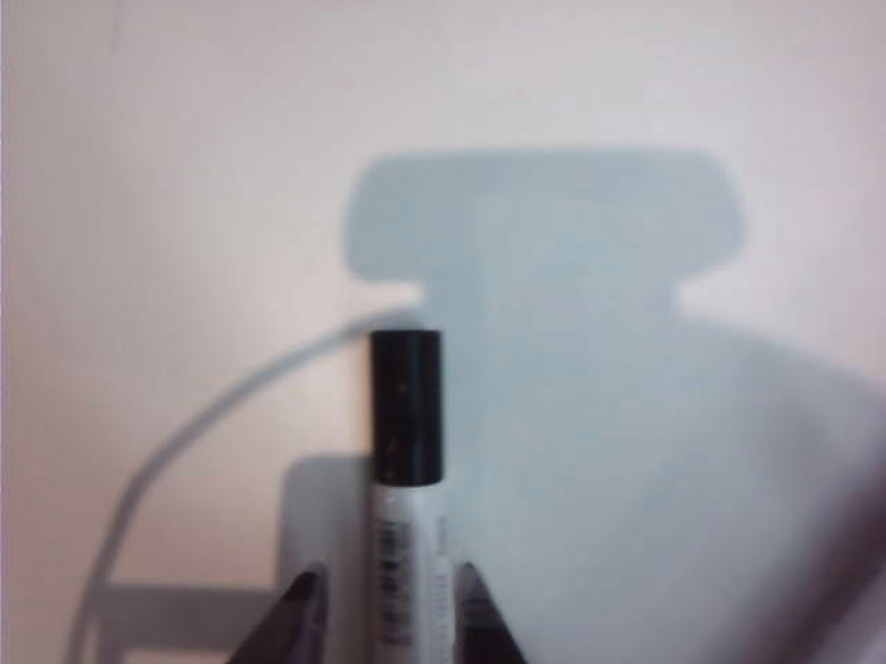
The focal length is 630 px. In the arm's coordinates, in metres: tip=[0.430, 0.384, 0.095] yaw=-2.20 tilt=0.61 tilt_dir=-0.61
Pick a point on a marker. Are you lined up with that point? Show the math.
Marker: at (404, 458)
Going straight down, the gripper lands at: (409, 527)
Gap right in the image: about -0.001 m
Gap up in the image: about 0.014 m
Image right, in the arm's axes = (cos(yaw), sin(yaw)) = (cos(-2.20), sin(-2.20)) = (-0.589, -0.808)
Image up, in the arm's axes = (-sin(yaw), cos(yaw)) = (0.808, -0.589)
Move = gap right * image right + gap up * image up = -0.001 * (-0.589, -0.808) + 0.014 * (0.808, -0.589) = (0.012, -0.007) m
Goal = tip + move = (0.430, 0.384) + (0.012, -0.007) = (0.442, 0.377) m
Distance to move = sqrt(0.012^2 + (-0.007)^2) = 0.014 m
Lined up (within 0.02 m)? 0.014 < 0.02, so yes
